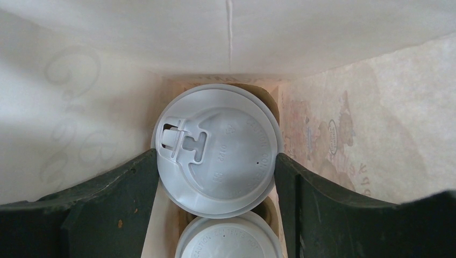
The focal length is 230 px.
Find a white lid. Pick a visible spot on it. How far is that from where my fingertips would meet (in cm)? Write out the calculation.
Where the fingertips would meet: at (216, 155), depth ≈ 14.9 cm
White lid: at (217, 138), depth ≈ 14.6 cm
Ahead = object depth − fingertip depth = 14.6 − 14.9 = -0.3 cm
Right of the fingertips ≈ 0.1 cm
Down from the fingertips ≈ -1.1 cm
Straight-line distance = √(ahead² + right² + down²) = √((-0.3)² + 0.1² + (-1.1)²) = 1.1 cm
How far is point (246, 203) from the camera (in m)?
0.14
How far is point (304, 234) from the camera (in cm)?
8.9
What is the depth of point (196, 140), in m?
0.15
